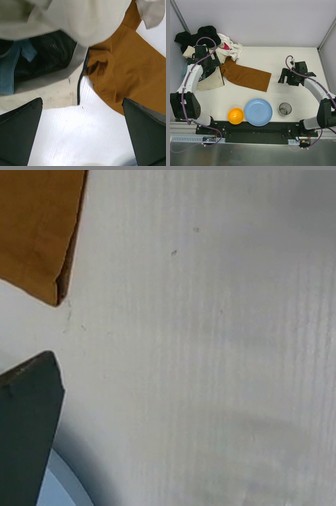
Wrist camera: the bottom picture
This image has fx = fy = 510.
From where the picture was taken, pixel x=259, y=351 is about 23.6 centimeters away.
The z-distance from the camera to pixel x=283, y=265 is 21.6 centimeters.
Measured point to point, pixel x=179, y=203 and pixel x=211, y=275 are 3.6 centimeters apart.
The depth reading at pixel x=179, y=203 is 22.6 centimeters.
